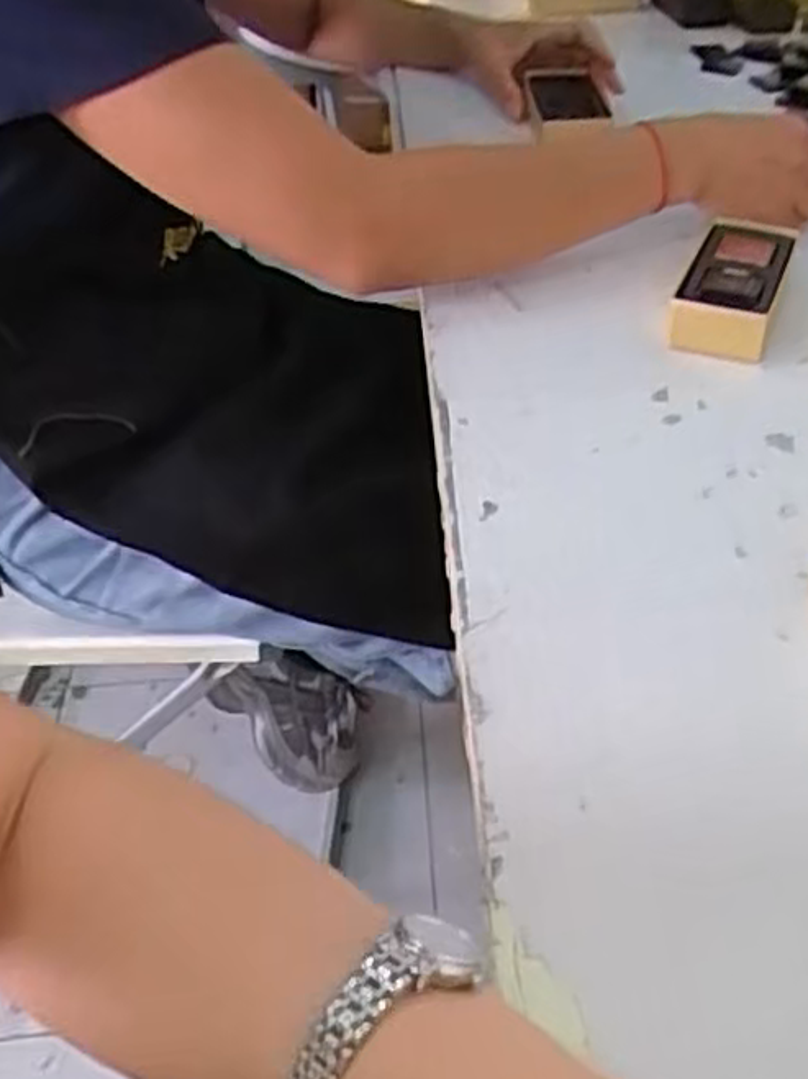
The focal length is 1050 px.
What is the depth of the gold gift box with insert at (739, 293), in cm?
63.2
